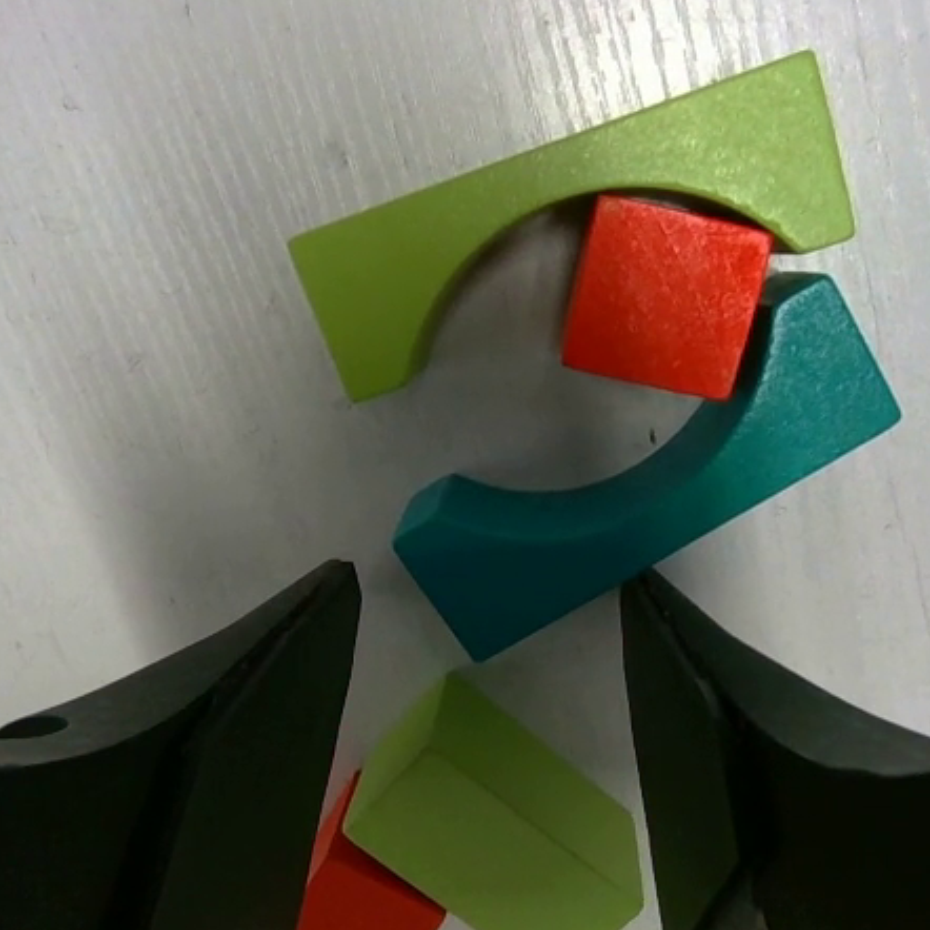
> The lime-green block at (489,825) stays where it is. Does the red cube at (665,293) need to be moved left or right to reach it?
left
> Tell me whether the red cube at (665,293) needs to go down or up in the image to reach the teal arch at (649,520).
down
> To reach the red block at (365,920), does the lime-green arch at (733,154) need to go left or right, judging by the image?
left
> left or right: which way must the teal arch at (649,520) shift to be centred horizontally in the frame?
left
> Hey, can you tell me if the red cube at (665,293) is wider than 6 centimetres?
no
